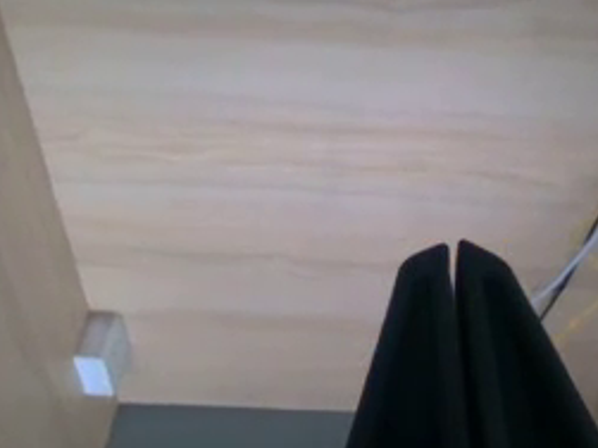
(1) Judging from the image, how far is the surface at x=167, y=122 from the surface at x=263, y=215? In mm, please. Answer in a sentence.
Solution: I get 152 millimeters.
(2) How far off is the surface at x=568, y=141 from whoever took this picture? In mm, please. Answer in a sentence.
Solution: I'd say 840 millimeters.
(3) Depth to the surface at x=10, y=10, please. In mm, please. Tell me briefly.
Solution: Somewhere near 822 millimeters.
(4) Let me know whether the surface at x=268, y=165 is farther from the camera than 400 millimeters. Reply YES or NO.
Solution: YES
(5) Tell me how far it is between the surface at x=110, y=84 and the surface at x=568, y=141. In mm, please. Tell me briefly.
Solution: Roughly 477 millimeters in a straight line.
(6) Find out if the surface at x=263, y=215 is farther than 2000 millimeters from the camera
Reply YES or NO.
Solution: NO
